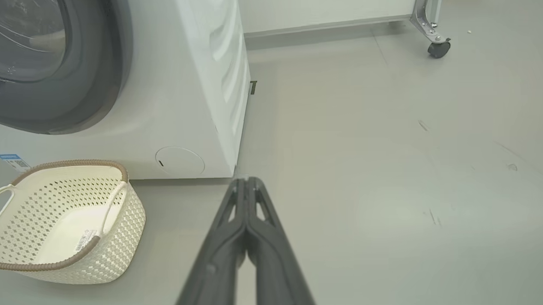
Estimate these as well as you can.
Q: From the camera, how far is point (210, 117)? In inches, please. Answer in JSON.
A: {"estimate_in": 18.7}
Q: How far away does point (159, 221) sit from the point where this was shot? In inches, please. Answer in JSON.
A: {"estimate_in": 23.0}
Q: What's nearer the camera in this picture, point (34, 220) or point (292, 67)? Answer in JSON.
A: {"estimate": "point (34, 220)"}
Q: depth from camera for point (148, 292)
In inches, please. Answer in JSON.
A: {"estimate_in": 19.0}
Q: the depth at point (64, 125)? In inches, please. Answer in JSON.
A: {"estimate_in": 17.7}
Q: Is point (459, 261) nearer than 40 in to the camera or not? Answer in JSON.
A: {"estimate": true}
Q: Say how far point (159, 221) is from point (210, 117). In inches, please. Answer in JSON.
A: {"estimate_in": 11.0}
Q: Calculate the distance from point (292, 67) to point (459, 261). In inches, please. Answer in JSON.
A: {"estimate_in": 28.1}
